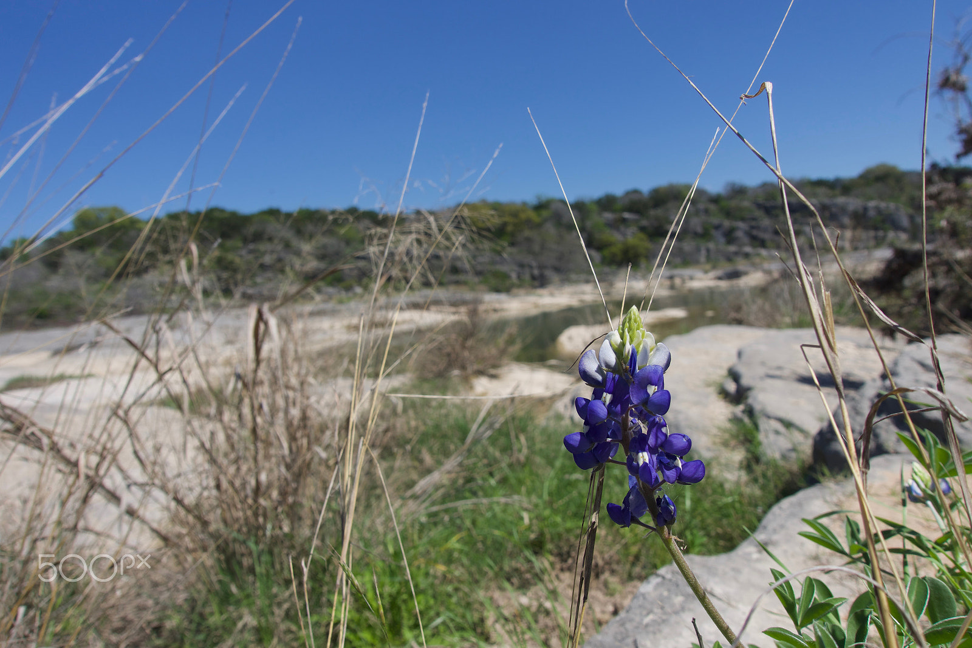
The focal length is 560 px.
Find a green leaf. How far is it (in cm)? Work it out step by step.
Position in the image: (785, 596)
Opposite edges: (775, 569), (796, 623)
Size in pixels = sqrt((796 - 775)^2 + (623 - 569)^2) = 58 px
Physical size: about 2.5 cm
Distance = focal length * physical size / size in pixels = 560 * 2.5 / 58 = 24.1 cm
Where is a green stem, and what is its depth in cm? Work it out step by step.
Position in the image: (695, 585)
Opposite edges: (660, 528), (733, 643)
Size in pixels = sqrt((733 - 660)^2 + (643 - 528)^2) = 136 px
Physical size: about 5.2 cm
Distance = focal length * physical size / size in pixels = 560 * 5.2 / 136 = 21.4 cm
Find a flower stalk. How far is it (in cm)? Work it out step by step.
Position in the image: (640, 438)
Opposite edges: (607, 336), (730, 642)
Size in pixels = sqrt((730 - 607)^2 + (642 - 336)^2) = 330 px
Physical size: about 14.1 cm
Distance = focal length * physical size / size in pixels = 560 * 14.1 / 330 = 23.9 cm
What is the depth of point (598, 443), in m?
0.24
